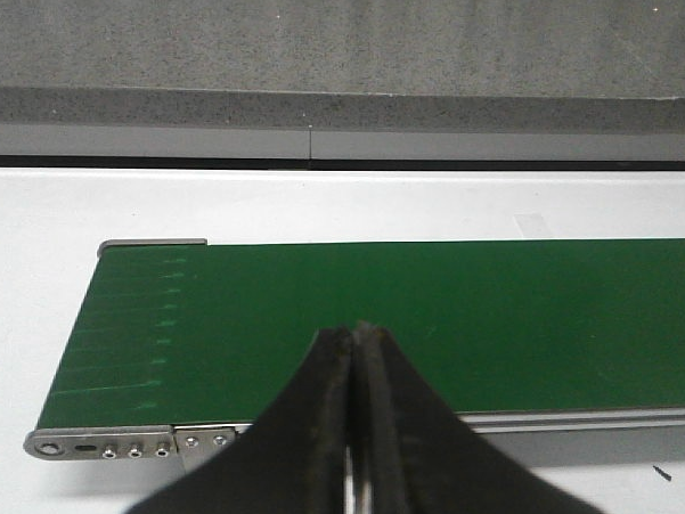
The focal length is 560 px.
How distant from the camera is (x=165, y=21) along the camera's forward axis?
65.2cm

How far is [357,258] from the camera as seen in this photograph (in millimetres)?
424

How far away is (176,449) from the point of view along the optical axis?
327 mm

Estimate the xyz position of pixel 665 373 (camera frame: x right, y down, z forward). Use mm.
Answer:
(203, 73, 355)

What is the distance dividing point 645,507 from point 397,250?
0.770 ft

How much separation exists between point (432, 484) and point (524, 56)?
25.22 inches

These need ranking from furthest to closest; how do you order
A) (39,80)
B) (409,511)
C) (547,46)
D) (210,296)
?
(547,46)
(39,80)
(210,296)
(409,511)

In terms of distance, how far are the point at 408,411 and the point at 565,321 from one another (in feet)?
1.092

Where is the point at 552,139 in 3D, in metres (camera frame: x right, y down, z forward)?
(0.229, -0.128, 0.605)

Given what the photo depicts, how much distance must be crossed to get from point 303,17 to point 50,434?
54.4 centimetres

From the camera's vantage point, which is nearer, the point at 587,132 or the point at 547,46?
the point at 587,132

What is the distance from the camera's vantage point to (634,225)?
1.864ft

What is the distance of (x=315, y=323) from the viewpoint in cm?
37.8

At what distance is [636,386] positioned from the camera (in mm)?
348

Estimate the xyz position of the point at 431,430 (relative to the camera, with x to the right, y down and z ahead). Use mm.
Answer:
(12, 24, 79)

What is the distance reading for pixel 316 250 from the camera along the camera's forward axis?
0.428 meters

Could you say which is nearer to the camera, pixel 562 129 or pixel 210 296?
pixel 210 296

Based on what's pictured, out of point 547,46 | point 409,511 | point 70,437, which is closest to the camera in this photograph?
point 409,511

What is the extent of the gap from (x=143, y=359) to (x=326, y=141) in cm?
32.2

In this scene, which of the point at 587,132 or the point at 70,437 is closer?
the point at 70,437

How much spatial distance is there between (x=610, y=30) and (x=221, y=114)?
1.613ft

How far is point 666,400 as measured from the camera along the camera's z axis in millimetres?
341

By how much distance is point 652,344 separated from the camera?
0.372 m
